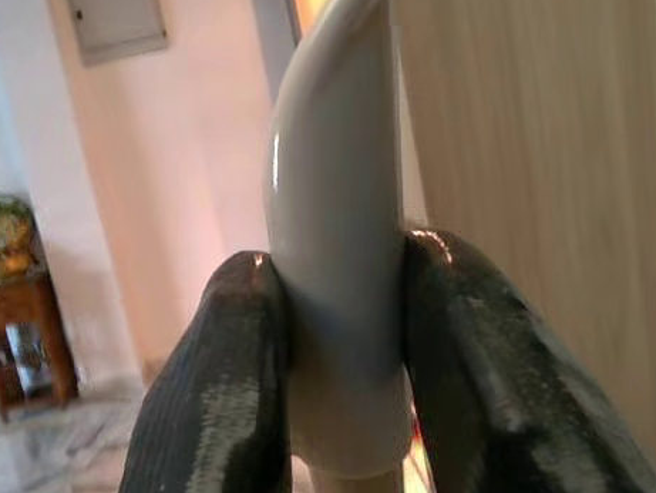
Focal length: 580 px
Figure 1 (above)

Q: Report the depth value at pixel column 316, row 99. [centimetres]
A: Along the camera's viewing axis, pixel column 316, row 99 is 7.6 cm out.
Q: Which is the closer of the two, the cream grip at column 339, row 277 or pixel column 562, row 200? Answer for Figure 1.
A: Looking at the cream grip at column 339, row 277 and pixel column 562, row 200, the camera sits closer to the cream grip at column 339, row 277.
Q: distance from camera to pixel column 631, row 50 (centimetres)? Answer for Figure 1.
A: Pixel column 631, row 50 sits 106.2 cm from the camera.
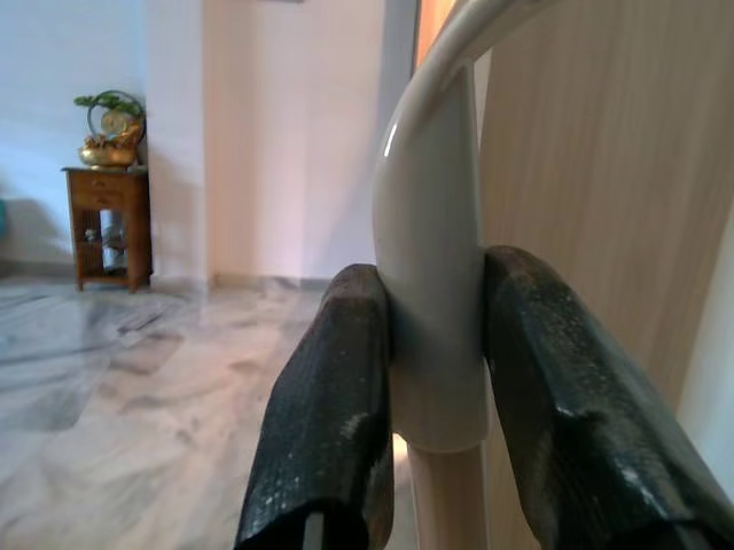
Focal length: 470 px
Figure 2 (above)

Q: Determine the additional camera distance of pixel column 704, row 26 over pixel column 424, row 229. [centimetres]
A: Relative to the camera, pixel column 704, row 26 is deeper than pixel column 424, row 229 by 67.0 cm.
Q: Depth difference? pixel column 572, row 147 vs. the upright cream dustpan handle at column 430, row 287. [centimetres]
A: Relative to the camera, pixel column 572, row 147 is deeper than the upright cream dustpan handle at column 430, row 287 by 69.2 cm.
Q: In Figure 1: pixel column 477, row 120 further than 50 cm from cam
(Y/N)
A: Y.
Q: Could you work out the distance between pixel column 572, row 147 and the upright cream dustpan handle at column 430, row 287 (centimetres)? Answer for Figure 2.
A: Measured point to point, pixel column 572, row 147 and the upright cream dustpan handle at column 430, row 287 are 79.3 cm apart.
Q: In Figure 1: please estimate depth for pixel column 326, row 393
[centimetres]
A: Relative to the camera, pixel column 326, row 393 sits at a depth of 9.0 cm.
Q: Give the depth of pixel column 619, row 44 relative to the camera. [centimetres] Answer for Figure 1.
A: Pixel column 619, row 44 has a depth from the camera of 105.6 cm.
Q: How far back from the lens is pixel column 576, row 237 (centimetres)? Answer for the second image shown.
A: Relative to the camera, pixel column 576, row 237 sits at a depth of 80.9 cm.
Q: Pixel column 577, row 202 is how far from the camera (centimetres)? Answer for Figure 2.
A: Pixel column 577, row 202 is at a depth of 79.5 cm.
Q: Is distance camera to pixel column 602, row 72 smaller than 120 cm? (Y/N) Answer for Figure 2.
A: Y.
